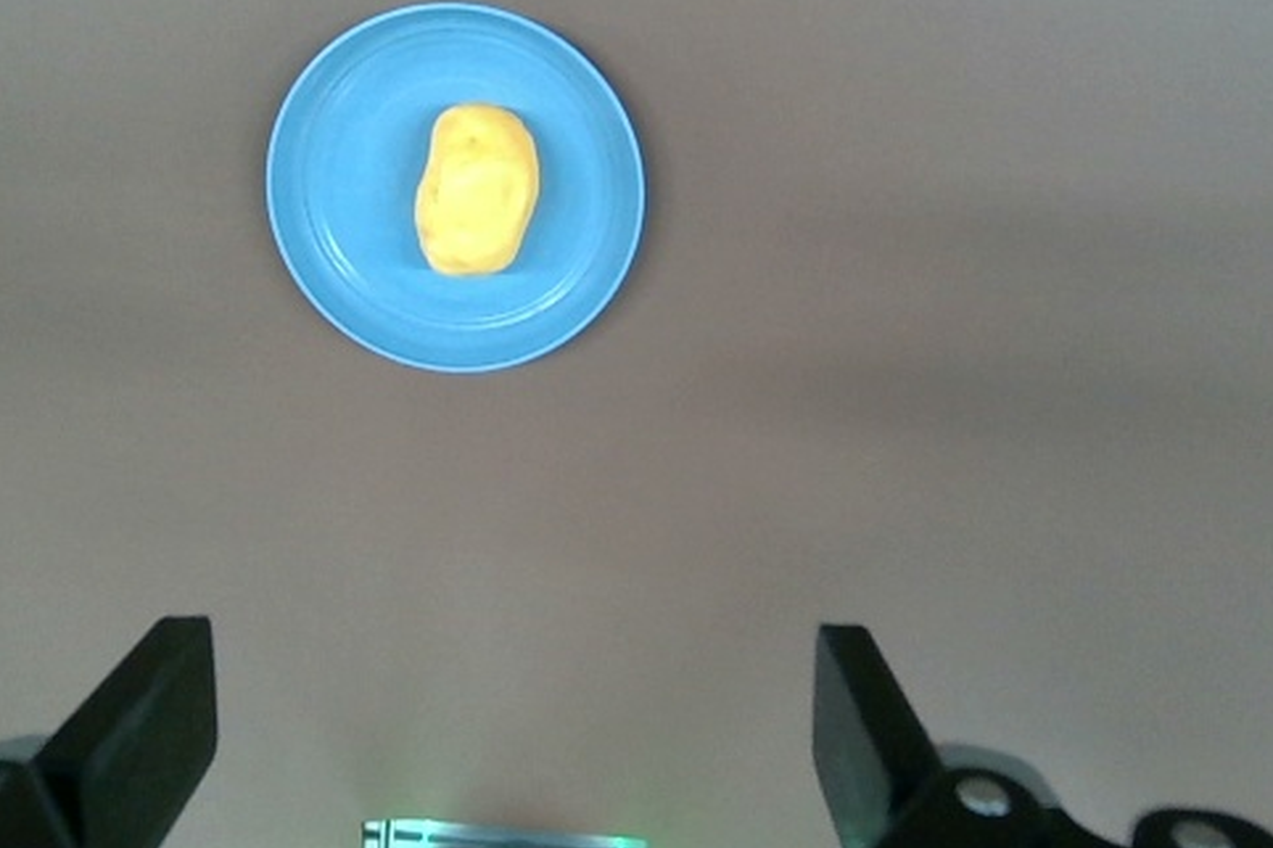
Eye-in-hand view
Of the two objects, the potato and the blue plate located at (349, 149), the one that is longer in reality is the blue plate.
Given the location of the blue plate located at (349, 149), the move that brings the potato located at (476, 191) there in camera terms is 2.9 inches left, 1.0 inches up and 1.5 inches forward.
